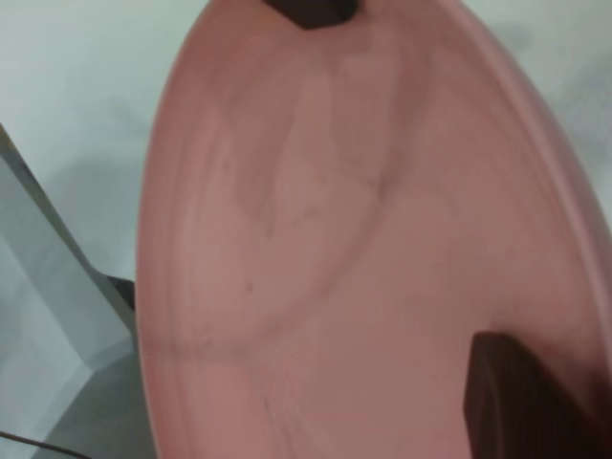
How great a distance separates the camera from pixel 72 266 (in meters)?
1.003

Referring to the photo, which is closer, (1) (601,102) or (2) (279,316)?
(2) (279,316)

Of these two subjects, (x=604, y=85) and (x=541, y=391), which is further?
(x=604, y=85)

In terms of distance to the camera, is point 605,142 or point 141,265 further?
point 605,142

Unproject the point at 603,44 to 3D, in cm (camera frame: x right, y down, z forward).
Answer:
(15.6, -9.8, 30.3)

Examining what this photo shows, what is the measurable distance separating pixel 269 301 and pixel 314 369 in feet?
0.109

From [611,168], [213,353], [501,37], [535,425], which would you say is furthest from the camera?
[501,37]

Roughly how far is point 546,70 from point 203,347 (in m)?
0.230

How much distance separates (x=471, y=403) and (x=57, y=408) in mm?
827

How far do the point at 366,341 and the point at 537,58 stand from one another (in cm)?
21.1

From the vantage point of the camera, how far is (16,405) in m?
0.805

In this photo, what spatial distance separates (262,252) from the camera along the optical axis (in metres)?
0.232

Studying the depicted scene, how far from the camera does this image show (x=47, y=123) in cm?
52.7

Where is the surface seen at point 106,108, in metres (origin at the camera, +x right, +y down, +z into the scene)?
(-0.163, -0.105, 0.490)

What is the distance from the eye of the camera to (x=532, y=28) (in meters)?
0.325

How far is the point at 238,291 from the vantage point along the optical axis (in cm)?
24.3

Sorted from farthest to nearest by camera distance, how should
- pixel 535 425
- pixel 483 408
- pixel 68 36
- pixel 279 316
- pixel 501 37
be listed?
pixel 68 36, pixel 501 37, pixel 279 316, pixel 483 408, pixel 535 425

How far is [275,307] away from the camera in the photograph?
0.754ft

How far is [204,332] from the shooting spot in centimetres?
25.4

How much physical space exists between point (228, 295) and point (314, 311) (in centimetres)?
4.9

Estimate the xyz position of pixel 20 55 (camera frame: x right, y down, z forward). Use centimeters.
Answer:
(-27.7, -17.6, 58.0)

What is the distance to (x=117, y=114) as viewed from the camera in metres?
0.482

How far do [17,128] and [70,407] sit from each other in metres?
0.455
